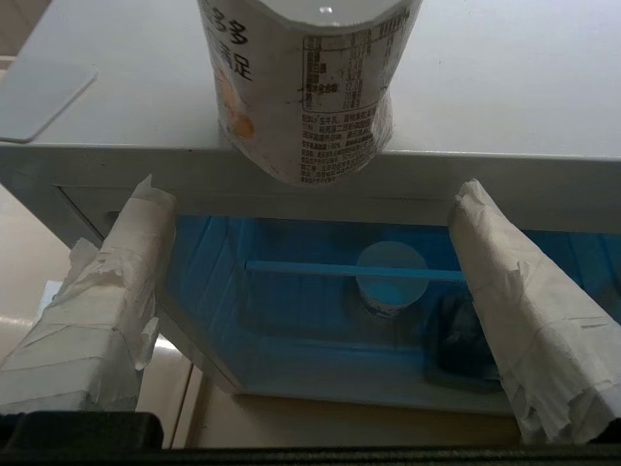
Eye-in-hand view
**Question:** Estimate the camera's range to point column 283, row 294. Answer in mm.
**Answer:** 531 millimetres.

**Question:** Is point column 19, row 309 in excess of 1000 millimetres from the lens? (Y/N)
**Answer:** N.

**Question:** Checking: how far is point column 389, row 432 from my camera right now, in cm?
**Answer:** 50.1 centimetres.

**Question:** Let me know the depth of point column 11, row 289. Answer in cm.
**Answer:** 60.6 centimetres.

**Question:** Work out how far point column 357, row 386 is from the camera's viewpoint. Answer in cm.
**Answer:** 47.9 centimetres.

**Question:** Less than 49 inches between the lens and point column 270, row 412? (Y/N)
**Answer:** Y.

